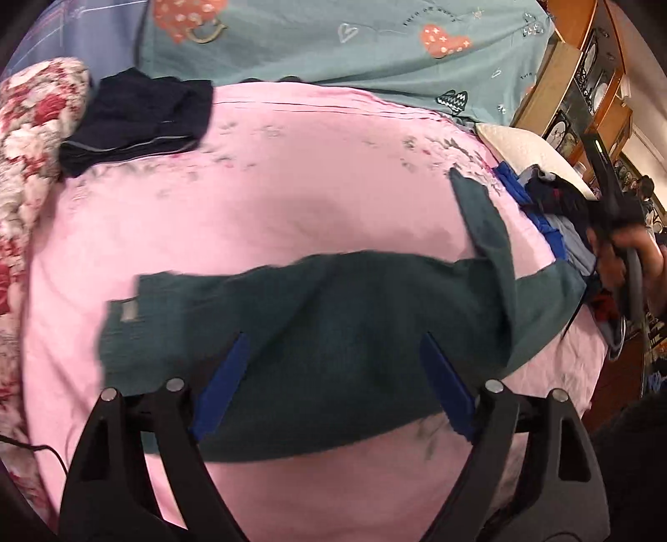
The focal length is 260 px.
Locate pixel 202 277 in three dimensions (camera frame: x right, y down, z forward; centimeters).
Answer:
(-10.4, 1.0, 18.5)

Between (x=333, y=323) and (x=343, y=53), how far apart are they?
0.55m

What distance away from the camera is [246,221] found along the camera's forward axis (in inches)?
10.01

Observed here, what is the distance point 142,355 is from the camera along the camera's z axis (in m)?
0.13

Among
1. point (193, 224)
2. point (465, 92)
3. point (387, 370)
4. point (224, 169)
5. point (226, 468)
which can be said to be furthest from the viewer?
point (465, 92)

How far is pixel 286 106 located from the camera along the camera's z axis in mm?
409

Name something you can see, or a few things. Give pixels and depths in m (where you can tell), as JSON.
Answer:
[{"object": "teal sheet", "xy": [334, 42]}, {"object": "grey tag", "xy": [128, 311], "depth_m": 0.143}, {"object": "green pants", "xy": [334, 333], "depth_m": 0.194}]

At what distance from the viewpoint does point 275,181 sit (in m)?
0.30

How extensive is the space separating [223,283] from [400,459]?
0.648ft

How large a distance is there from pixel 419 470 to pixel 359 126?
521mm

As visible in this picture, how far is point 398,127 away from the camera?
48.7cm

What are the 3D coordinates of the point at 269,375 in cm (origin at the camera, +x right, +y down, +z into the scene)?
(-4.4, 7.6, 16.2)

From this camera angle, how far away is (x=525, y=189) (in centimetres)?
51.6

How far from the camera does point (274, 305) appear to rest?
0.19 metres

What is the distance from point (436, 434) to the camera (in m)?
0.17

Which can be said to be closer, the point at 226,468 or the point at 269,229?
the point at 226,468

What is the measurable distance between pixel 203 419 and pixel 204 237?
203 mm

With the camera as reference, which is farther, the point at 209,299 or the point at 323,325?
the point at 323,325
